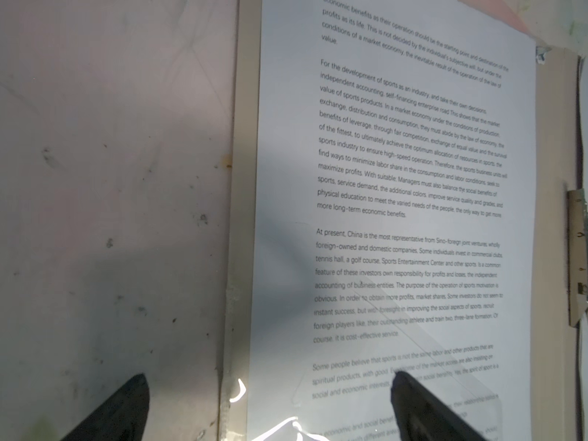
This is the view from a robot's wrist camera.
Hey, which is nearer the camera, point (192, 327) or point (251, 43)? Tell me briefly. Point (192, 327) is closest.
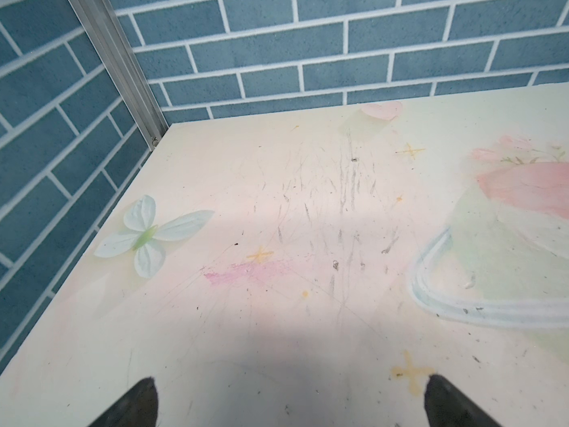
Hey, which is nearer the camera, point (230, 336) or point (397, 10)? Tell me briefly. Point (230, 336) is closest.
